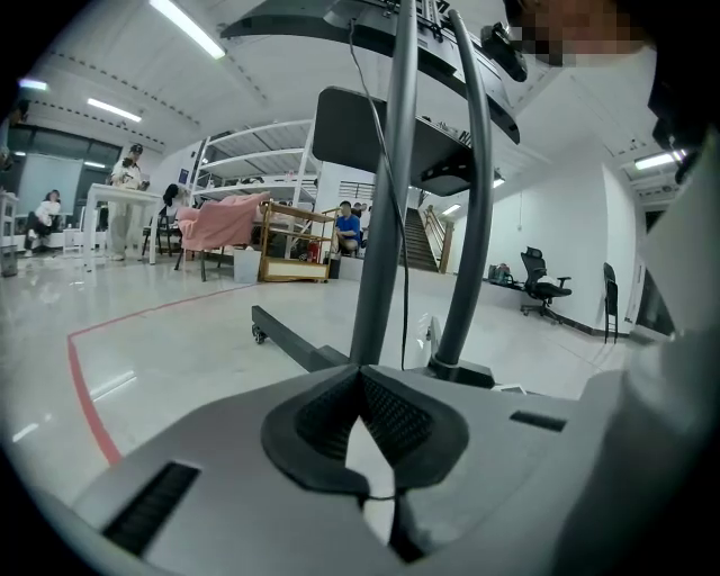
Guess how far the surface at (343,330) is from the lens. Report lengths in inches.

30.4

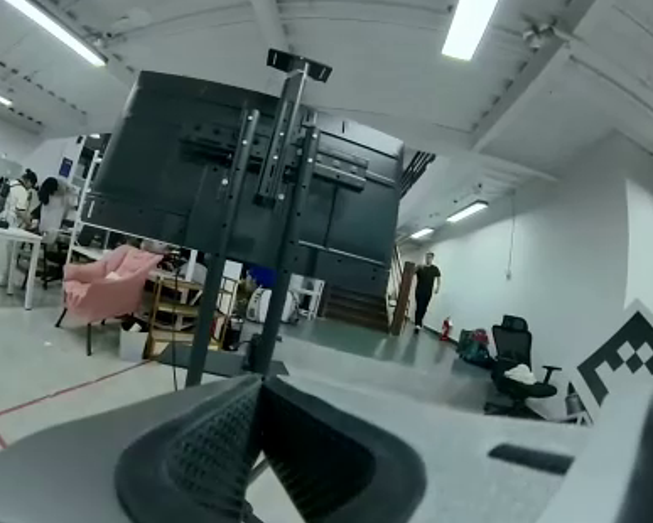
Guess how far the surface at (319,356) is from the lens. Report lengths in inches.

105.7

